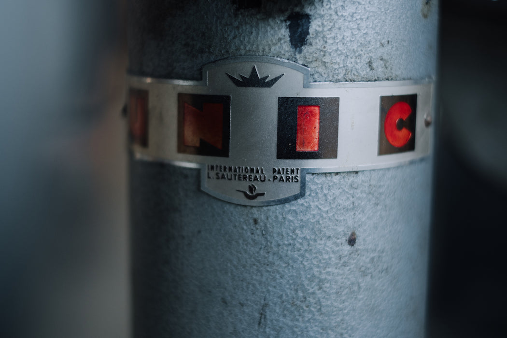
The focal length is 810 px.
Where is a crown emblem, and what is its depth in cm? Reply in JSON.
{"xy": [254, 80], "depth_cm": 19.0}
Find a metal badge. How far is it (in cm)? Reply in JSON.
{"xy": [275, 127], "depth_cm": 19.1}
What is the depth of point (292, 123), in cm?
19.1
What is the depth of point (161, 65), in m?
0.202
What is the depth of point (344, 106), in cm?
19.2
